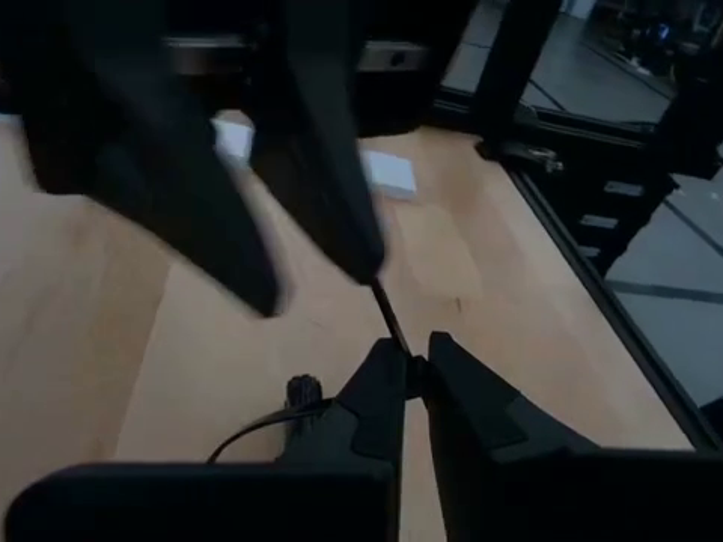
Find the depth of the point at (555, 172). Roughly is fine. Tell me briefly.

From the viewpoint of this photo, the point at (555, 172) is 21 in away.

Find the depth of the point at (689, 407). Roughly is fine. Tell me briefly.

From the viewpoint of this photo, the point at (689, 407) is 10 in away.

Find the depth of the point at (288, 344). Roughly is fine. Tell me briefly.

From the viewpoint of this photo, the point at (288, 344) is 9 in away.

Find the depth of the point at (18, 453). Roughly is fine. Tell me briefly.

From the viewpoint of this photo, the point at (18, 453) is 6 in away.

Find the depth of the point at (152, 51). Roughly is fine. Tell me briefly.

From the viewpoint of this photo, the point at (152, 51) is 4 in away.

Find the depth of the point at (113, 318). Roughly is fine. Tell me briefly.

From the viewpoint of this photo, the point at (113, 318) is 8 in away.

